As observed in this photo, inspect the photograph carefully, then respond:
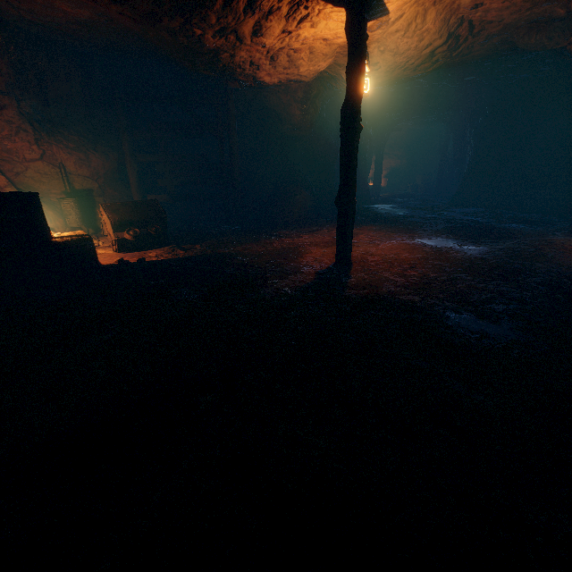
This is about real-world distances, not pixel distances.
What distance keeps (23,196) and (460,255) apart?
903cm

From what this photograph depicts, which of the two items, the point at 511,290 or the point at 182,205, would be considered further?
the point at 182,205

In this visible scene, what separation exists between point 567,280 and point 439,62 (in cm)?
688

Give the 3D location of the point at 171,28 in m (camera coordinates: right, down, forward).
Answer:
(-2.04, -4.58, 5.08)

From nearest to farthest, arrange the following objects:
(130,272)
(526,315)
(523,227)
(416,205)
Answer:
(526,315)
(130,272)
(523,227)
(416,205)

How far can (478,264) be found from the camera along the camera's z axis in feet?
20.2

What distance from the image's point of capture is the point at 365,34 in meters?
4.95

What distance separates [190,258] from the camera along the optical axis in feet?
23.3

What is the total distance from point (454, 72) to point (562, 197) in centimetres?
722

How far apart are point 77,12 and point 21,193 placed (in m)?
3.87

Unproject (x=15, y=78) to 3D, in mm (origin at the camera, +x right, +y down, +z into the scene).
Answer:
(-7068, -5432, 7477)

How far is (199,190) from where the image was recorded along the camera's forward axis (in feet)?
37.9

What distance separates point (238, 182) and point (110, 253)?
496 centimetres

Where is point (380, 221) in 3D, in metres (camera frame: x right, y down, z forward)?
(3.80, -2.61, 11.53)

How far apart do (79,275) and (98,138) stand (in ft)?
21.2

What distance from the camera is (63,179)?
9.12 meters

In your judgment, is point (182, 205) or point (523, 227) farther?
point (182, 205)

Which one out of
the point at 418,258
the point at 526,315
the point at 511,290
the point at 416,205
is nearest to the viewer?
the point at 526,315

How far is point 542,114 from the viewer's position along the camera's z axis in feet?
39.9

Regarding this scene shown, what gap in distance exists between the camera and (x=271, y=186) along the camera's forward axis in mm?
12273

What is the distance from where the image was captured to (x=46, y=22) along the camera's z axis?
641 centimetres

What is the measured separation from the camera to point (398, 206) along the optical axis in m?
14.2

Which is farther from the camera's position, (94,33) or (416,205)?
(416,205)
